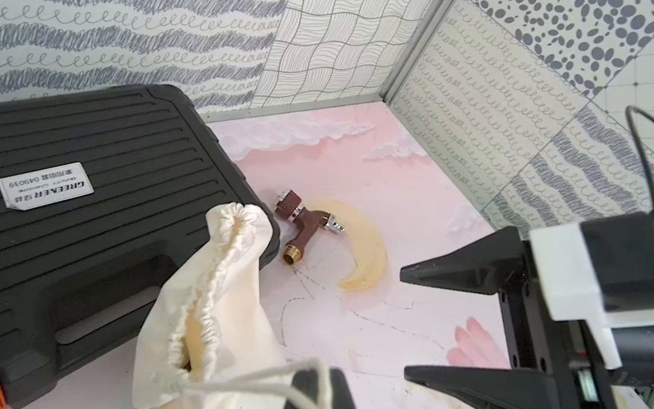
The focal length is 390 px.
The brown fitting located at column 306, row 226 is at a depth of 56.3 centimetres.
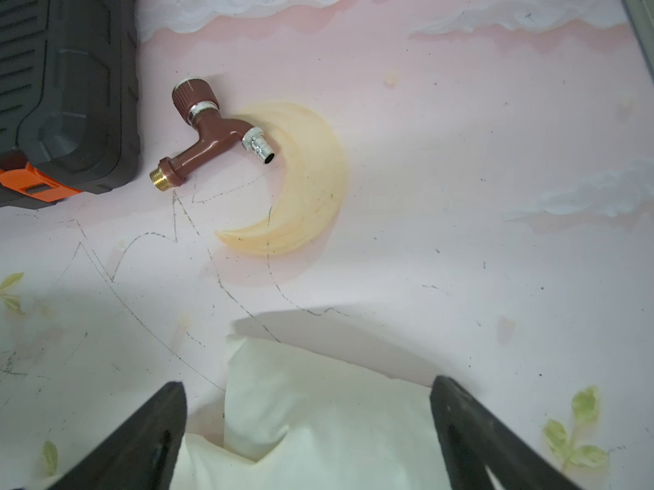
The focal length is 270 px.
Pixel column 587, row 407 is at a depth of 21.8 centimetres.
